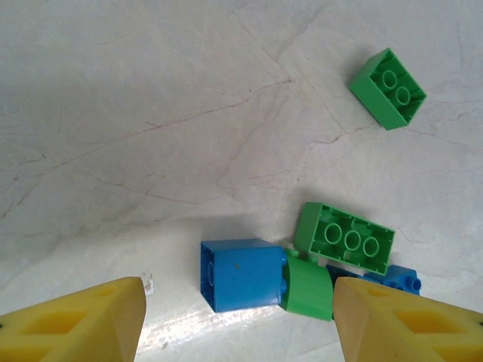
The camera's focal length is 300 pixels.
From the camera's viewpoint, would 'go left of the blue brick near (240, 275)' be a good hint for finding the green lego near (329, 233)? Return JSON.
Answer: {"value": "no"}
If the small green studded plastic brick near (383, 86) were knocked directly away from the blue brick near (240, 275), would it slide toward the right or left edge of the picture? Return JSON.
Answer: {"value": "right"}
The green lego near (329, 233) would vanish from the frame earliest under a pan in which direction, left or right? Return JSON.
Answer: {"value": "left"}
